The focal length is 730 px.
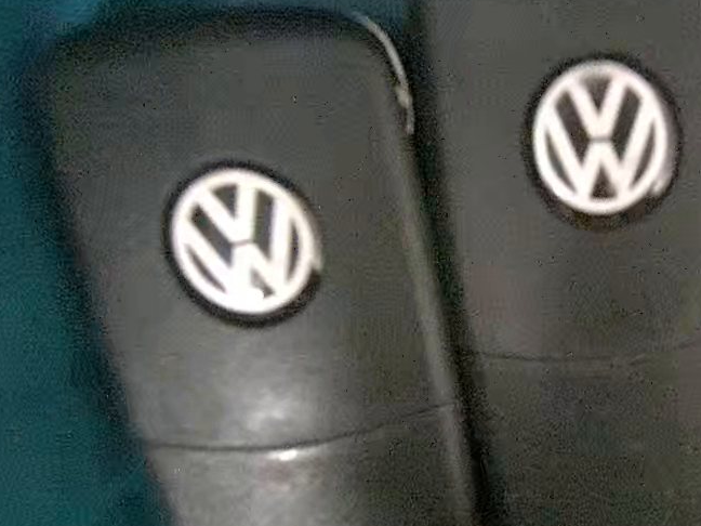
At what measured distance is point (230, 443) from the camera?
78mm

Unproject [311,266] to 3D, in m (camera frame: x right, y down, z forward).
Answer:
(-0.003, 0.001, 0.072)

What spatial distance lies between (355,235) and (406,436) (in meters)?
0.019

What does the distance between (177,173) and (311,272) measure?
0.043 ft

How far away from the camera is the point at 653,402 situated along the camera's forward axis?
0.066 metres

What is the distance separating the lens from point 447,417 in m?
0.073

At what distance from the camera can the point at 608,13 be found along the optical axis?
0.199 ft

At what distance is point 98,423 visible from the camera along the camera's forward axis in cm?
8.5

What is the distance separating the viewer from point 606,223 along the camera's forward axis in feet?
0.208

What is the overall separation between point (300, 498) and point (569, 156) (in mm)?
42

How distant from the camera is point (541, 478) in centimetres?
7.0

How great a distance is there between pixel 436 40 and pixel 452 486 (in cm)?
4.0

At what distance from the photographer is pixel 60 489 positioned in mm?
81

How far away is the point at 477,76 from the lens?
0.214 feet

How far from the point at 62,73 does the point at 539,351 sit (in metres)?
0.045

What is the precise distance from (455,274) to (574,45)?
22 millimetres

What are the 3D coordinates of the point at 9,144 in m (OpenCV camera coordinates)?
(-0.027, -0.008, 0.077)

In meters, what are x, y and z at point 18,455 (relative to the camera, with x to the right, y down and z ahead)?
(-0.028, 0.017, 0.077)
